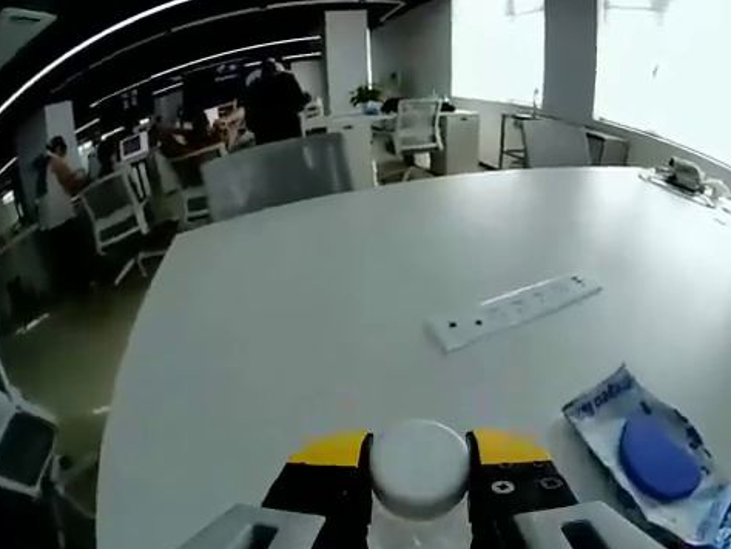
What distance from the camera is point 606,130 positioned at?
1922 mm

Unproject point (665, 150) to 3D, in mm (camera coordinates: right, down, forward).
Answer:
(2071, -951, 1452)

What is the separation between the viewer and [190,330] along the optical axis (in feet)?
1.41

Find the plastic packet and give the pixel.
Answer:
[668,486]

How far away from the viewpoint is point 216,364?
14.45 inches

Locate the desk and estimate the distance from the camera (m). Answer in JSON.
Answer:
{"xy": [364, 309], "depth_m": 0.429}

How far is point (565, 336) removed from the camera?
337 millimetres

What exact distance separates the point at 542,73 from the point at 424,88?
2288 mm

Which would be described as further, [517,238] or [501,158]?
[501,158]

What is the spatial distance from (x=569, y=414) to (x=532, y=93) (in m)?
3.38

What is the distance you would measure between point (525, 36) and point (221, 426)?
3743mm

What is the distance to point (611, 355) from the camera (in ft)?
0.97

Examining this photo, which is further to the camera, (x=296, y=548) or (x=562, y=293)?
(x=562, y=293)

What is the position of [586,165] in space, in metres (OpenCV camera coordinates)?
(1.037, -0.548, 1.243)

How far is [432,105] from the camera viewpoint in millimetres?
2856

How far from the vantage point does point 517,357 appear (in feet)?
1.07

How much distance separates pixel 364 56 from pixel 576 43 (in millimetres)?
3621

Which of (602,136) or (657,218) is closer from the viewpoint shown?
(657,218)

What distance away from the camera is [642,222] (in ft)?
1.95
